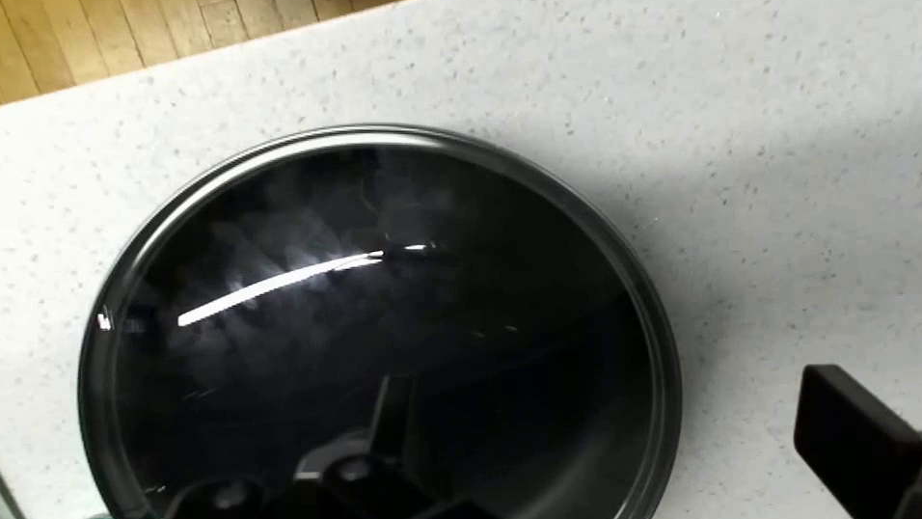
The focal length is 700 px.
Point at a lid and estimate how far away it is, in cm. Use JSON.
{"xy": [374, 254], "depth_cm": 36.1}
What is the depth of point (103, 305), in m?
0.32
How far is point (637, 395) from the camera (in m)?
0.36
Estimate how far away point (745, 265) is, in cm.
38.2
